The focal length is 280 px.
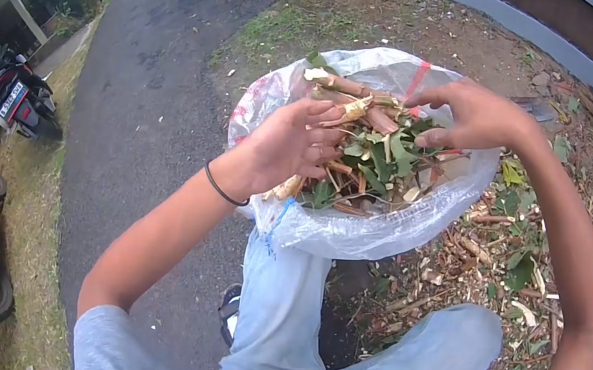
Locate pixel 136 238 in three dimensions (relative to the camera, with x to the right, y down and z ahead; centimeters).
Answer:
(-16.8, 5.8, 25.8)

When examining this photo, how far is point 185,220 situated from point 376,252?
213 millimetres

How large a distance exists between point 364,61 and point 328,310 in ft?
2.189

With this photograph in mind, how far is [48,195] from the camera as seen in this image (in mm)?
1301

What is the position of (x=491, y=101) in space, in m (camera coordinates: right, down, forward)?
(0.192, -0.079, 0.217)

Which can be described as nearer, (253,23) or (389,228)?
(389,228)

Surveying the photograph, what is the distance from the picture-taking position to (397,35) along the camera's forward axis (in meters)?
1.237

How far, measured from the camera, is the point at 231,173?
273mm

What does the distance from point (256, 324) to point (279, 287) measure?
8.5 centimetres

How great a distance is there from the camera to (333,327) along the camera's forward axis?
731 millimetres

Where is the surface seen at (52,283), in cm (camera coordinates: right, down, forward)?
(-124.4, 53.6, 96.0)

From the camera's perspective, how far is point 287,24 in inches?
57.27

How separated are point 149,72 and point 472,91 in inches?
74.32

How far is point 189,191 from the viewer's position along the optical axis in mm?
270

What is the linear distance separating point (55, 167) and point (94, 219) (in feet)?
2.801

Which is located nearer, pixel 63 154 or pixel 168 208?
pixel 168 208

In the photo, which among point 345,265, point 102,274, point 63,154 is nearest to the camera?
point 102,274

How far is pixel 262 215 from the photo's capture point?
0.399 metres

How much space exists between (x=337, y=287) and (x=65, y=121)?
2.348 metres

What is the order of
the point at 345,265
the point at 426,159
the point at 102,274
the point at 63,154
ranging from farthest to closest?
the point at 63,154
the point at 345,265
the point at 426,159
the point at 102,274

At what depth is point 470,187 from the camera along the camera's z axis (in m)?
0.279

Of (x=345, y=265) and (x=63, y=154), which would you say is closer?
(x=345, y=265)

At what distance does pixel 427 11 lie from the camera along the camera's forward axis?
1.272m
